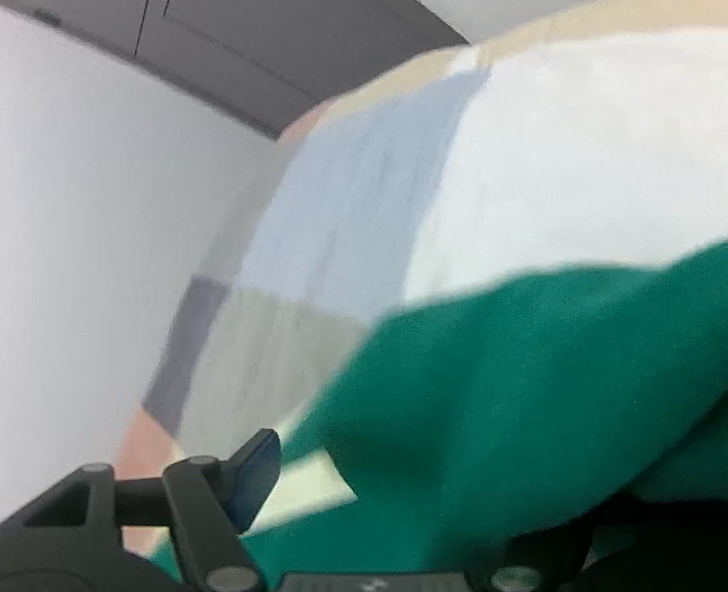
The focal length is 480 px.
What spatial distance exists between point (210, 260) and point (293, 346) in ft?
1.027

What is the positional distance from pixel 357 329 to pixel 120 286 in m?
1.429

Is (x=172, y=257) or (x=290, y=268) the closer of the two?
(x=290, y=268)

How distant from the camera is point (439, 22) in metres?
0.846

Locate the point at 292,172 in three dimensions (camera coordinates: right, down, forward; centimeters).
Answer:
(-7.8, -13.6, 52.2)

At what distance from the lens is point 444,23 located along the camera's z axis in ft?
2.775

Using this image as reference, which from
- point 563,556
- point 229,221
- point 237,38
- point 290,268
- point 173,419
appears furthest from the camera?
point 237,38

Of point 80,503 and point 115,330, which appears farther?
point 115,330

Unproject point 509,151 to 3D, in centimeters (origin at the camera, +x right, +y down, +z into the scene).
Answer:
(7.4, -7.5, 23.5)

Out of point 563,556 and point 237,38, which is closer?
point 563,556

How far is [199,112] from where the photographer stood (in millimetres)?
1559

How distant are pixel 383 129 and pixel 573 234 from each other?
230 millimetres

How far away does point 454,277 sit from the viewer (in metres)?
0.233

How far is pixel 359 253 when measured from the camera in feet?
1.068

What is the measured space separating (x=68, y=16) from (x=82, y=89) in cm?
27.4

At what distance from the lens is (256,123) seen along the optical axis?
1610mm

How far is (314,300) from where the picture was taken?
1.156 feet

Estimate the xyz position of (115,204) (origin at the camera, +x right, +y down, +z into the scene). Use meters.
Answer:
(-0.819, -0.310, 1.446)

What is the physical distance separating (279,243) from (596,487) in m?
0.414

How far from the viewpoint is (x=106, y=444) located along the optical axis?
1453mm

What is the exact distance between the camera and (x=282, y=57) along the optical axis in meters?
1.163

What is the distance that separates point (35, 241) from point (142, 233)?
14.89 inches

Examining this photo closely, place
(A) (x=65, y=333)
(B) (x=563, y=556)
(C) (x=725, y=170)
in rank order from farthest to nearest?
(A) (x=65, y=333)
(C) (x=725, y=170)
(B) (x=563, y=556)
